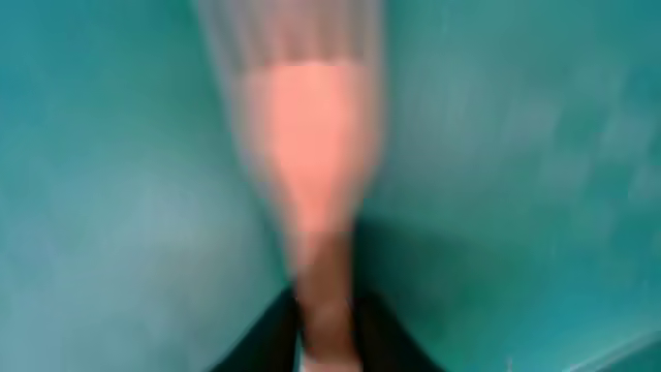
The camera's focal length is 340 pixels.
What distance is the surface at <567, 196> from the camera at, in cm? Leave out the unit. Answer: 8.8
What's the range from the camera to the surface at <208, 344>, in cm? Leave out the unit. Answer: 10.2
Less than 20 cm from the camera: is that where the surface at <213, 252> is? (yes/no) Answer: Yes
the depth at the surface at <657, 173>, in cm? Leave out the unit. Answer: 8.6
